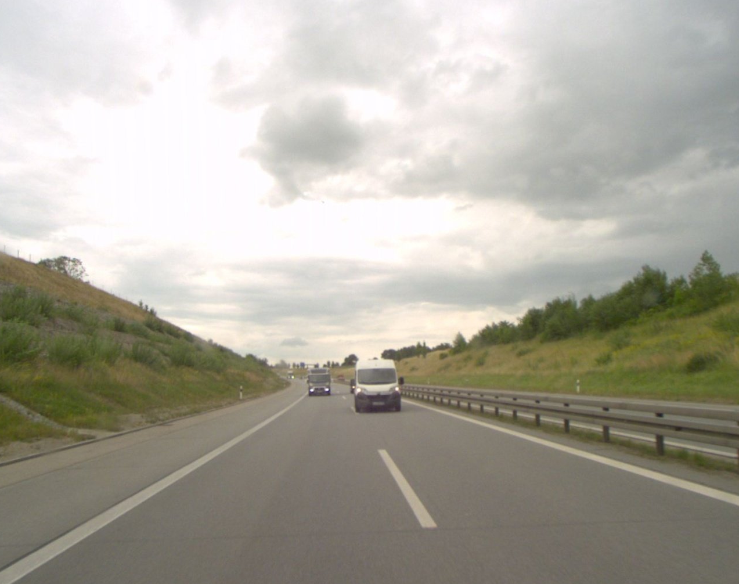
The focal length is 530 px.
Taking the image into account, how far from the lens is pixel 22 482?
28.6ft

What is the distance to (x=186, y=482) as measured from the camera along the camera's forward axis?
8428 mm

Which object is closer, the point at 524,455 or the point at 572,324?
the point at 524,455

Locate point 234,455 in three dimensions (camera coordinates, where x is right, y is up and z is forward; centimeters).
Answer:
(-310, -374, 1144)

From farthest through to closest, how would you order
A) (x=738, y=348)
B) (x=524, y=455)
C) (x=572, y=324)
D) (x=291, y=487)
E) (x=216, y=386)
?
(x=572, y=324)
(x=216, y=386)
(x=738, y=348)
(x=524, y=455)
(x=291, y=487)

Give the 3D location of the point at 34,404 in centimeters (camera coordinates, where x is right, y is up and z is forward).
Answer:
(-1064, -357, 1593)

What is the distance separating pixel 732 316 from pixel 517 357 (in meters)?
37.7

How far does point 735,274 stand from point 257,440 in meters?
59.1

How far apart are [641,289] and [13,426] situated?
65948 mm

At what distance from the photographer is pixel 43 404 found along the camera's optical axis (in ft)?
53.6

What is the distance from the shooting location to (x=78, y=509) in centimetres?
669

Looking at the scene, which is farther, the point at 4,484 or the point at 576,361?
the point at 576,361

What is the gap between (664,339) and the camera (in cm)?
4810

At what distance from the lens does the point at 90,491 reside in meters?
7.77

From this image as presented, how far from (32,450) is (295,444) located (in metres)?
6.30

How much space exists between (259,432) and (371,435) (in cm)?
412

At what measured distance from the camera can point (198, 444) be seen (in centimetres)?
1363

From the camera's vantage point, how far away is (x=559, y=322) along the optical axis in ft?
255

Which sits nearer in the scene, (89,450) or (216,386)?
(89,450)

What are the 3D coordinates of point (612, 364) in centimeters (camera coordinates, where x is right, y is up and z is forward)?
(2161, -675, 4777)

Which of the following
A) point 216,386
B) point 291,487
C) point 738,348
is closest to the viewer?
point 291,487

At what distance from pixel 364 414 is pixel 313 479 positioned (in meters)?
14.6

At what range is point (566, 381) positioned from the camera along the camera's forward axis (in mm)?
49838
